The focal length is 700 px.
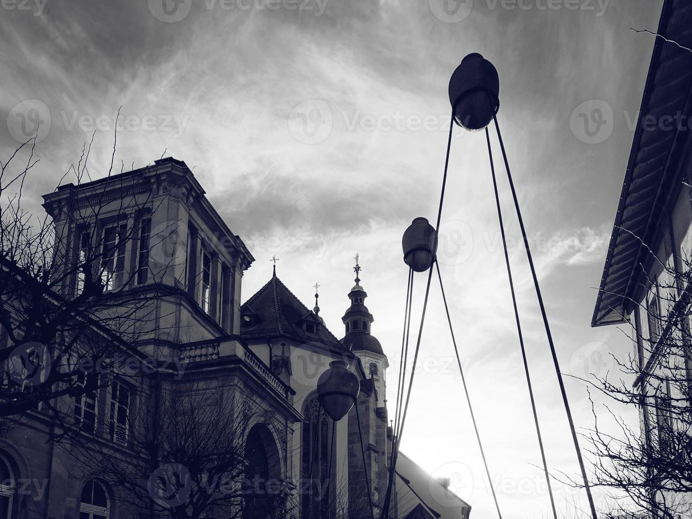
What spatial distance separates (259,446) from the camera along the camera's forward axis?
28.0 metres

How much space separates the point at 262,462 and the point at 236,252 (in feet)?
31.4

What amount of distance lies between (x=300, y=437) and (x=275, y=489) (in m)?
10.7

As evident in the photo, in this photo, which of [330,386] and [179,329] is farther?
[179,329]

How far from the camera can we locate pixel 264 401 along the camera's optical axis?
26.4 meters

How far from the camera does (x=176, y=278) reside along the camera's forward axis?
84.5 feet

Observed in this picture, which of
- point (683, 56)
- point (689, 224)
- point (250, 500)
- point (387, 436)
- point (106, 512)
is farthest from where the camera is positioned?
point (387, 436)

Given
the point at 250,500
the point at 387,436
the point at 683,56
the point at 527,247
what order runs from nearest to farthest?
the point at 527,247 < the point at 683,56 < the point at 250,500 < the point at 387,436

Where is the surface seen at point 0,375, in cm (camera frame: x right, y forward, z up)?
(-775, 1568, -260)

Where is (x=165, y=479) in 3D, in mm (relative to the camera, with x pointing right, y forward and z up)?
(-4257, 16457, -5186)

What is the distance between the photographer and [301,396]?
126ft

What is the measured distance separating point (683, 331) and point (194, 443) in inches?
477

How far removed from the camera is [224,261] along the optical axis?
3116 cm

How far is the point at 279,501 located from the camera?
23361 mm

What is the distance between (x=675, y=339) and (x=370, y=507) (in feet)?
14.8

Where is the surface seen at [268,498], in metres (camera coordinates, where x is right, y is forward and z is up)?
(-2.60, 23.27, -7.97)

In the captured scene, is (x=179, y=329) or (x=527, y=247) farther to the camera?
(x=179, y=329)

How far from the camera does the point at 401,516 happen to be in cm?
6296

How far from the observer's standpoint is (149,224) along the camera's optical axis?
26.0 meters

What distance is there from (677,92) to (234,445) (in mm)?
13394

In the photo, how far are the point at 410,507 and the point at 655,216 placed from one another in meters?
51.8

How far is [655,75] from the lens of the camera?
1360 centimetres
